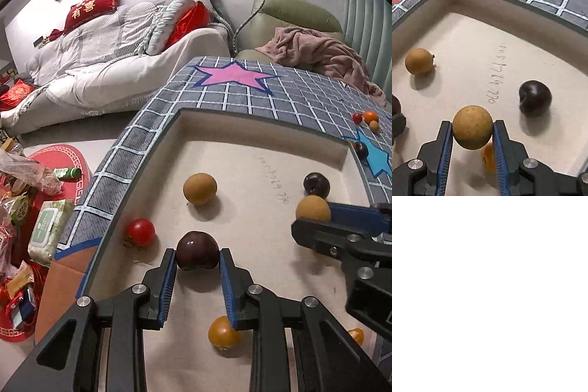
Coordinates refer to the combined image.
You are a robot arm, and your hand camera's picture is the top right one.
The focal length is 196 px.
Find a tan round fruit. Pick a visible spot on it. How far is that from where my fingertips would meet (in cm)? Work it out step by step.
Where the fingertips would meet: pixel (473, 132), depth ≈ 12.9 cm
Tan round fruit: pixel (472, 126), depth ≈ 10.9 cm
Forward = object depth - fingertip depth = 10.9 - 12.9 = -2.0 cm
Right of the fingertips ≈ -0.1 cm
Down from the fingertips ≈ -0.9 cm
Total distance = sqrt(forward^2 + right^2 + down^2) = sqrt((-2.0)^2 + (-0.1)^2 + (-0.9)^2) = 2.2 cm
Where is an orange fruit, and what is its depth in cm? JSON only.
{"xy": [488, 157], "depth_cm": 12.9}
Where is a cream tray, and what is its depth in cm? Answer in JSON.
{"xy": [539, 26], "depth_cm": 16.6}
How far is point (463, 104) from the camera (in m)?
0.163
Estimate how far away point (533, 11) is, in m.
0.162
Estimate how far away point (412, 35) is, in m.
0.204
